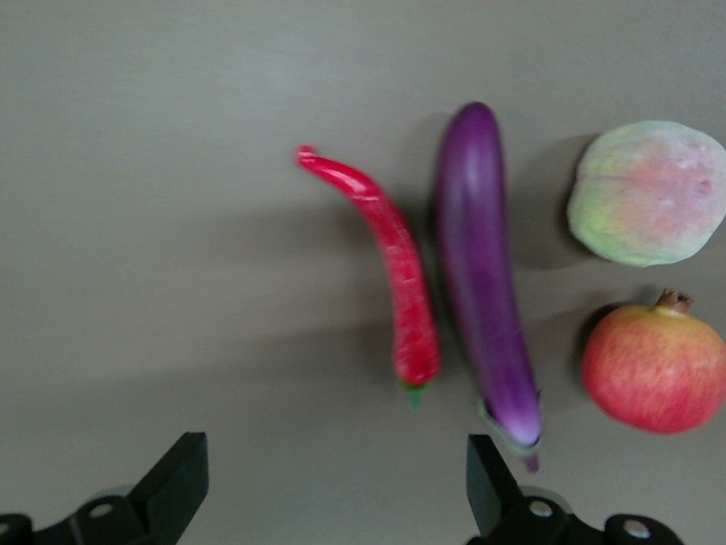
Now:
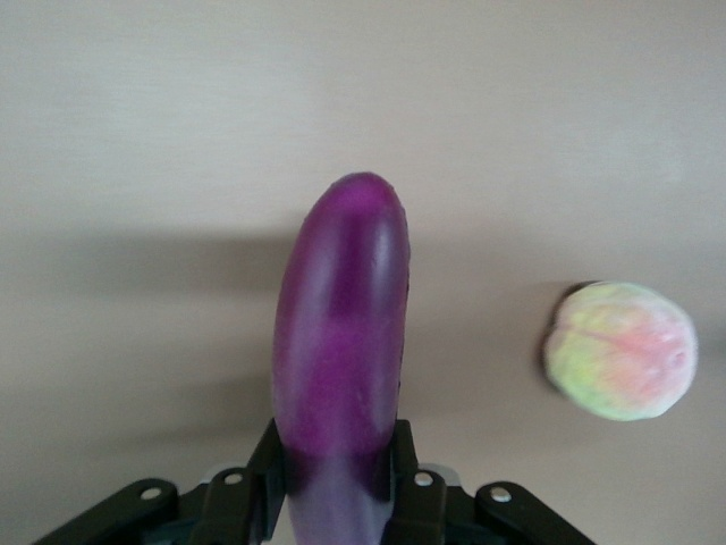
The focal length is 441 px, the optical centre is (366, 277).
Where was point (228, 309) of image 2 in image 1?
[250, 195]
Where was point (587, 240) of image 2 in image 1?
[606, 83]
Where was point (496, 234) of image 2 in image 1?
[496, 92]
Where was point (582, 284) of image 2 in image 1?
[603, 132]
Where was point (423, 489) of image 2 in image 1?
on the gripper
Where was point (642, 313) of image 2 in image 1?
[657, 144]
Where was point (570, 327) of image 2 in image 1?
[586, 176]
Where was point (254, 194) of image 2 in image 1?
[254, 89]
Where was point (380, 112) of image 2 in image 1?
out of view
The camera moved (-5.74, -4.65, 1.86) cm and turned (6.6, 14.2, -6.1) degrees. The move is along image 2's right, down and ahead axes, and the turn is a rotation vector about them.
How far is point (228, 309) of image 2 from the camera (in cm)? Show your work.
In image 1: (250, 195)
Lens distortion: small
Without the rotation = (250, 195) rotated by (-6.6, -14.2, 6.1) degrees = (133, 222)
Disparity in x = 133 - 228 = -95 px
Pixels from centre = 133 - 366 = -233 px
Depth = (focal length * move right - pixels from centre * move ahead) / disparity = (441 * (-5.74) - (-233) * 1.86) / (-95) = (-2531.34 - (-433.38)) / (-95) = -2097.96 / (-95) = 22.1 cm
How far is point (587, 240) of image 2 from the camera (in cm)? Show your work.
In image 1: (606, 83)
Lens distortion: small
Without the rotation = (606, 83) rotated by (-6.6, -14.2, 6.1) degrees = (487, 174)
Disparity in x = 487 - 587 = -100 px
Pixels from centre = 487 - 366 = 121 px
Depth = (focal length * move right - pixels from centre * move ahead) / disparity = (441 * (-5.74) - 121 * 1.86) / (-100) = (-2531.34 - 225.06) / (-100) = -2756.4 / (-100) = 27.6 cm
